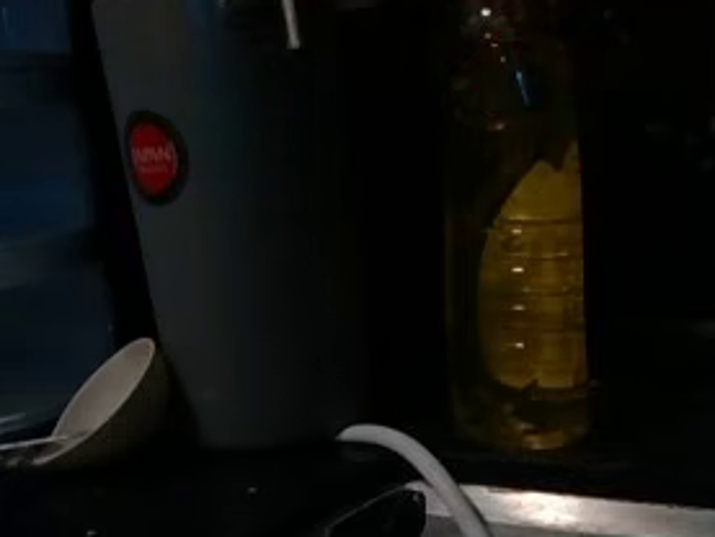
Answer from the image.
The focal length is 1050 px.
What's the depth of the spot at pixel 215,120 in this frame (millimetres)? roughly 531 millimeters
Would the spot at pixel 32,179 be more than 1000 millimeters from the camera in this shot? nope
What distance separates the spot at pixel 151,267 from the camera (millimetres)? roughly 569 millimeters
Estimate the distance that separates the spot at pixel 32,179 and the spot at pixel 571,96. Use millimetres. roughly 329 millimeters
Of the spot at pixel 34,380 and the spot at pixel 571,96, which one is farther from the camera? the spot at pixel 34,380
